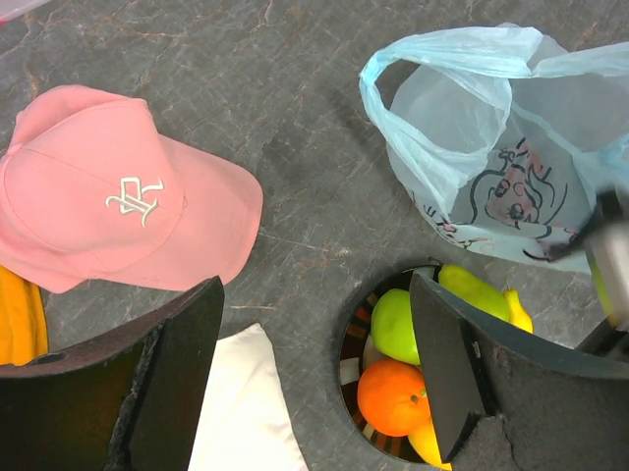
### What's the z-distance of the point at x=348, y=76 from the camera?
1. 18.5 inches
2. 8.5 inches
1.

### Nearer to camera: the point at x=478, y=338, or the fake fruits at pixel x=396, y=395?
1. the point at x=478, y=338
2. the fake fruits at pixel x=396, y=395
1.

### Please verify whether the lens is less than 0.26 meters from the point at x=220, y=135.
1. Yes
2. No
2.

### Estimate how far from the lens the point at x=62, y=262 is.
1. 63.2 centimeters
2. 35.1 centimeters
2.

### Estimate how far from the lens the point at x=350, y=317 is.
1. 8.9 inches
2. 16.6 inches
2.

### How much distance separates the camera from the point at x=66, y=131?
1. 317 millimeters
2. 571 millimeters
1.

